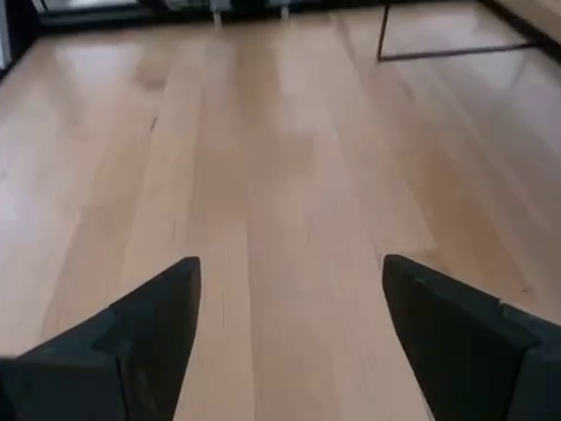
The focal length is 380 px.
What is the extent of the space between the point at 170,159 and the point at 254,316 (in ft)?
0.604

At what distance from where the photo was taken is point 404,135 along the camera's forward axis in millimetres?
372

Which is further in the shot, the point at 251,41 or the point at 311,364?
the point at 251,41

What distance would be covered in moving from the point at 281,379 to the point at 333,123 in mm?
258

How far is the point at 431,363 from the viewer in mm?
88

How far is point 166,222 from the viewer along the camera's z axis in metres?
0.304

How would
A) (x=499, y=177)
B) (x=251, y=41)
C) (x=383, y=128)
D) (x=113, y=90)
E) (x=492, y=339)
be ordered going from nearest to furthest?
(x=492, y=339)
(x=499, y=177)
(x=383, y=128)
(x=113, y=90)
(x=251, y=41)

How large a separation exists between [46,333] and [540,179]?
0.397 m

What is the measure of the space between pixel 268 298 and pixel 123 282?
10.5cm

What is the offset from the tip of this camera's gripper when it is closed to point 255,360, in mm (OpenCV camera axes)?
(-21, 71, 118)

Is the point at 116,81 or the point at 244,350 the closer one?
the point at 244,350

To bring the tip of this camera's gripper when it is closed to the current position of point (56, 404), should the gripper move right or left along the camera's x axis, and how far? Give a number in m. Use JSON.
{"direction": "left", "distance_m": 0.030}

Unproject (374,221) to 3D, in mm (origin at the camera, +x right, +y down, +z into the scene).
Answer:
(73, 9, 299)

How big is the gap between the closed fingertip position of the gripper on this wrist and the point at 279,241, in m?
0.179

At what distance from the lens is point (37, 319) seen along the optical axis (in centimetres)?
24.9

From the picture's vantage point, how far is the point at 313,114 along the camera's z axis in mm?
402

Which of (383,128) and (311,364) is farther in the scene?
(383,128)

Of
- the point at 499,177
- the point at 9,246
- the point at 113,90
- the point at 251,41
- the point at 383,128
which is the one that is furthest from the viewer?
the point at 251,41

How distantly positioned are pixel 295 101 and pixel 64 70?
1.061ft

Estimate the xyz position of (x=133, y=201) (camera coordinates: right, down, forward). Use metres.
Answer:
(-0.126, -0.008, 0.322)

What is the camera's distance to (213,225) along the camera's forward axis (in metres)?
0.302

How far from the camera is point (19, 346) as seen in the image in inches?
9.30

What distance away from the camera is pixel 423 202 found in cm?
31.1

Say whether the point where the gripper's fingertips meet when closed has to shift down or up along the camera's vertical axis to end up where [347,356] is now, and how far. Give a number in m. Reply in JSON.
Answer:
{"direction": "down", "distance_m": 0.068}

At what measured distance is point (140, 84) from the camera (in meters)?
0.461

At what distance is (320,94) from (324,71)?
5.1 cm

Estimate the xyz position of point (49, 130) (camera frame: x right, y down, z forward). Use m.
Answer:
(-0.251, -0.087, 0.400)
